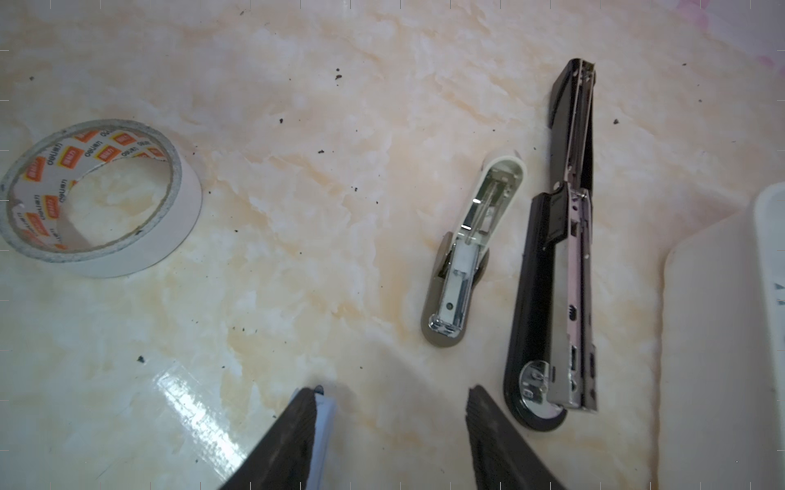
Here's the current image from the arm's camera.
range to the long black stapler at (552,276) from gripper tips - 14.3 centimeters
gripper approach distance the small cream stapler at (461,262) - 8.4 centimeters
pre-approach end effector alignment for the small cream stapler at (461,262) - Right by 4.6 centimeters, then up by 0.2 centimeters
